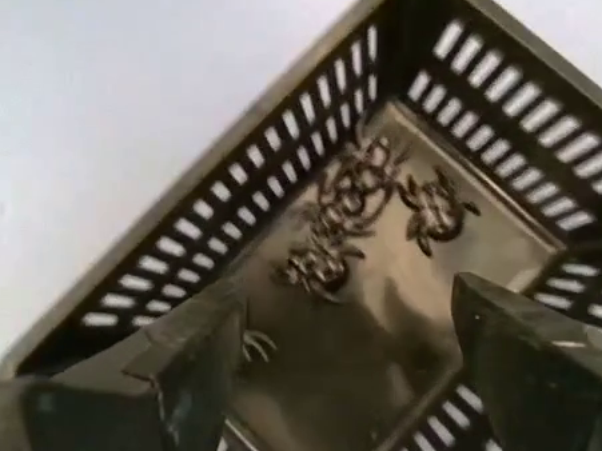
Q: camera to pixel column 58, row 56 distance pls
Measure in cm. Leave out the unit.
A: 17.5
Q: camera to the black slotted basket @ column 216, row 255 distance pls
Measure in cm. Leave out the unit.
A: 14.8
Q: camera to pixel column 67, row 220 distance pls
Measure in cm. Leave out the unit.
A: 16.6
Q: camera to pixel column 443, row 307 distance pls
Measure in cm. Leave out the unit.
A: 15.3
Q: camera to pixel column 87, row 432 distance pls
Measure in cm. Leave out the unit.
A: 4.4
Q: camera to pixel column 317, row 392 distance pls
Measure in cm. Leave out the unit.
A: 15.1
Q: Camera-to-pixel column 148, row 75 range (cm)? Leave out the unit.
A: 17.2
